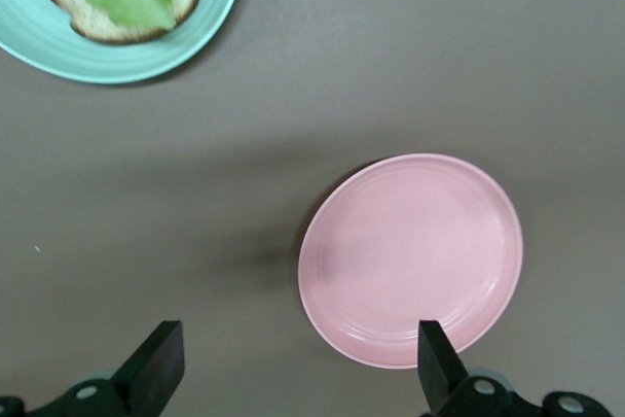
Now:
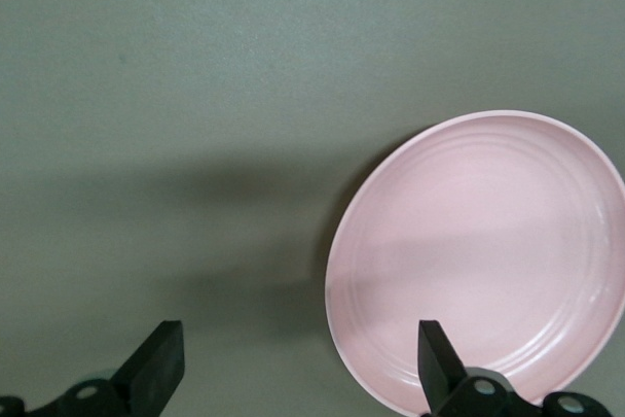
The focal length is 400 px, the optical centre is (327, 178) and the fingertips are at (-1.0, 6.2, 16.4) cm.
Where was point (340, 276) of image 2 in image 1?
[311, 246]
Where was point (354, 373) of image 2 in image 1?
[311, 319]
